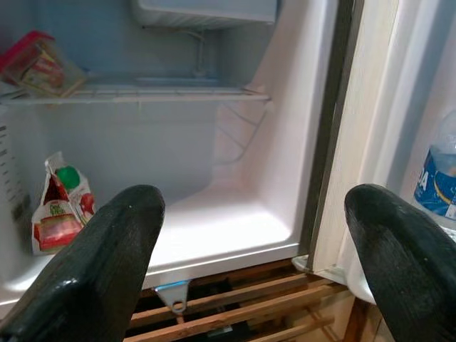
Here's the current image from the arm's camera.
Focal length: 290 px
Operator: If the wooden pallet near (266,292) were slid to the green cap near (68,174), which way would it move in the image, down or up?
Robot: Up
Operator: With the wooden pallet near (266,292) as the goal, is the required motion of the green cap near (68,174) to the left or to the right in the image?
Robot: Right
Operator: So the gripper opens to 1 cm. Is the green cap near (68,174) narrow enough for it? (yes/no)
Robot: No
